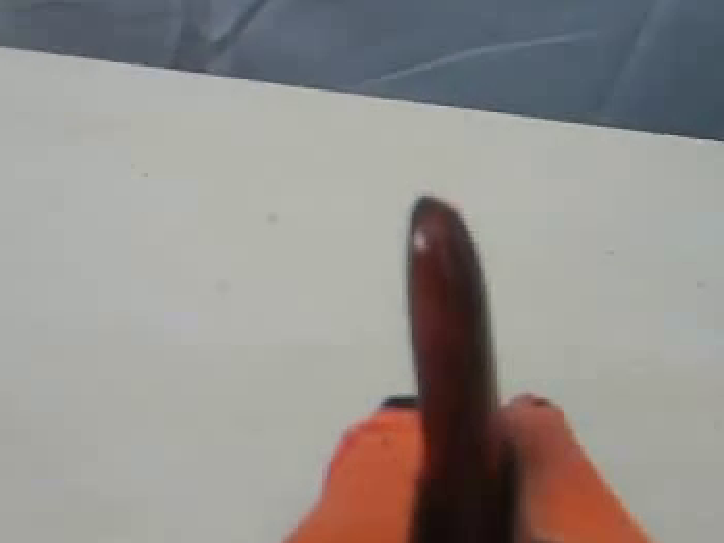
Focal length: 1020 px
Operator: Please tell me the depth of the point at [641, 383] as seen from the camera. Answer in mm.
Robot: approximately 367mm
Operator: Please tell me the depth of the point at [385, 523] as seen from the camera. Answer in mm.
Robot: approximately 88mm
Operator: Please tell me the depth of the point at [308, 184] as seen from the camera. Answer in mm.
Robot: approximately 396mm
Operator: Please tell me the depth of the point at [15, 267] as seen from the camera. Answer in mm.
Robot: approximately 331mm
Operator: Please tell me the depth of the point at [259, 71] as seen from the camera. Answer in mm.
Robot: approximately 581mm
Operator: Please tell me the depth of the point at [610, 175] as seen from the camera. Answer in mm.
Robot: approximately 457mm
